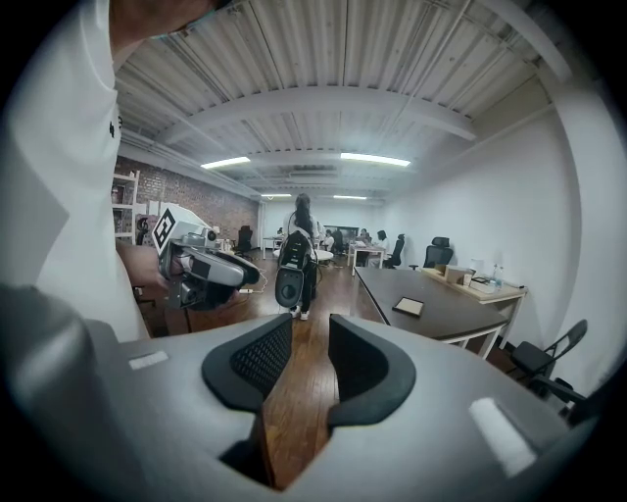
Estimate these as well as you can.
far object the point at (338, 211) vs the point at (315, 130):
The point at (338, 211).
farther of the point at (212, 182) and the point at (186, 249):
The point at (212, 182).
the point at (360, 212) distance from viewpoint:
5.15 m.
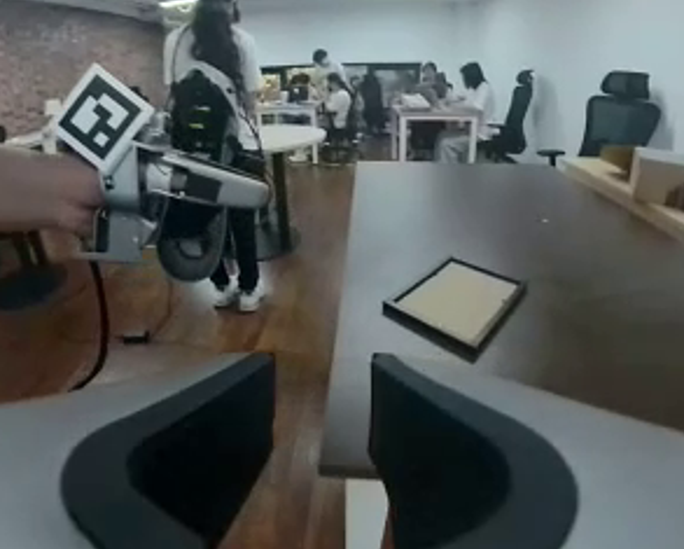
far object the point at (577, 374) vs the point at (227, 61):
The point at (227, 61).
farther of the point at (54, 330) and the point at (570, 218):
The point at (54, 330).
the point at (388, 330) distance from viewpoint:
0.47 m.
